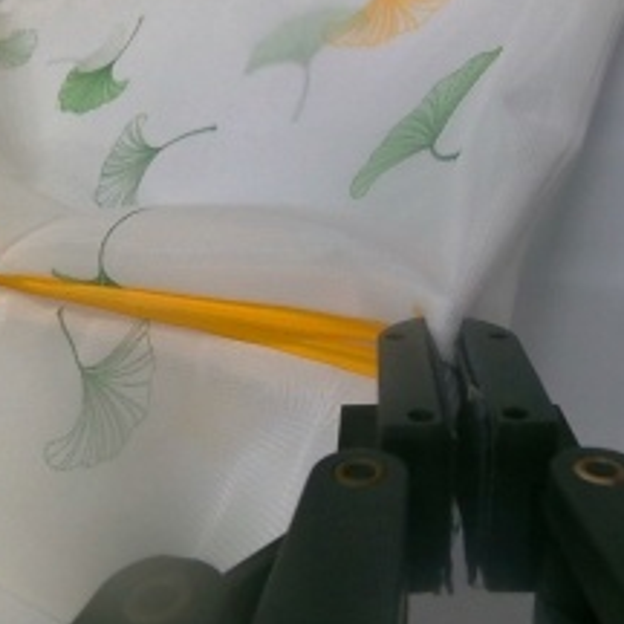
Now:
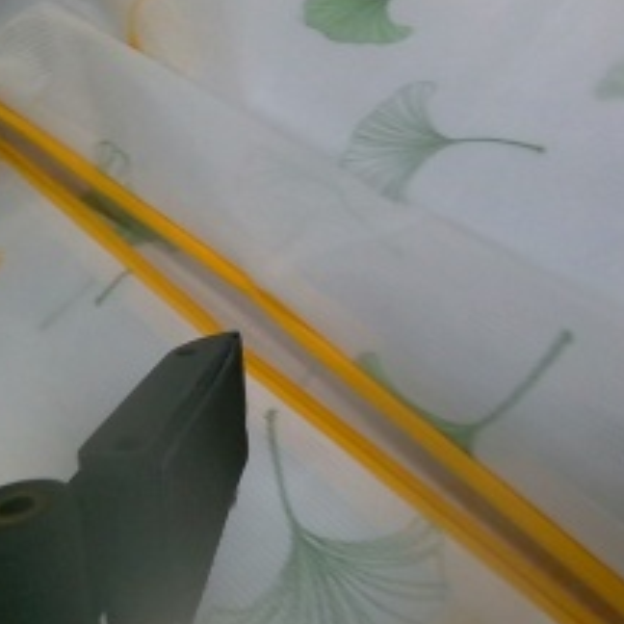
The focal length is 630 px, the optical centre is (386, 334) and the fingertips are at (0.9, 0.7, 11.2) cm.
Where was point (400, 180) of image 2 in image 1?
[132, 190]
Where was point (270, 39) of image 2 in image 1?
[38, 130]
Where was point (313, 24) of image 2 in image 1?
[66, 108]
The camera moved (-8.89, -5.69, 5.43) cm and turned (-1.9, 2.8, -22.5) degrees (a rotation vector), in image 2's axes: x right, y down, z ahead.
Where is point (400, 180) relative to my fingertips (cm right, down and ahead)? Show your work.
In image 1: (132, 190)
Lens distortion: small
Without the rotation = (132, 190) rotated by (1.9, -2.8, 22.5) degrees = (175, 70)
Parallax in x = 175 - 400 = -225 px
Pixels from centre = 175 - 386 = -211 px
Depth = (focal length * move right - pixels from centre * move ahead) / parallax = (630 * (-8.89) - (-211) * 5.43) / (-225) = (-5600.7 - (-1145.73)) / (-225) = -4454.97 / (-225) = 19.8 cm
Right of the camera = (x - centre x) * depth / focal length = (400 - 386) * 19.8 / 630 = 0.4 cm
Down from the camera = (y - centre y) * depth / focal length = (180 - 334) * 19.8 / 630 = -4.8 cm
Offset = (right, down, depth) - fingertips = (0.4, -4.8, 19.8) - (0.9, 0.7, 11.2) = (-0.5, -5.5, 8.6) cm
Between the fingers? no
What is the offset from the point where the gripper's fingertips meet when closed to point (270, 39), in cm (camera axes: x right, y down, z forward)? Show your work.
In image 1: (38, 130)
Lens distortion: small
Without the rotation = (38, 130) rotated by (1.9, -2.8, 22.5) degrees = (106, -28)
Parallax in x = 106 - 270 = -164 px
Pixels from centre = 106 - 386 = -280 px
Depth = (focal length * move right - pixels from centre * move ahead) / parallax = (630 * (-8.89) - (-280) * 5.43) / (-164) = (-5600.7 - (-1520.4)) / (-164) = -4080.3 / (-164) = 24.9 cm
Right of the camera = (x - centre x) * depth / focal length = (270 - 386) * 24.9 / 630 = -4.6 cm
Down from the camera = (y - centre y) * depth / focal length = (39 - 334) * 24.9 / 630 = -11.7 cm
Offset = (right, down, depth) - fingertips = (-4.6, -11.7, 24.9) - (0.9, 0.7, 11.2) = (-5.5, -12.4, 13.7) cm
Between the fingers? no
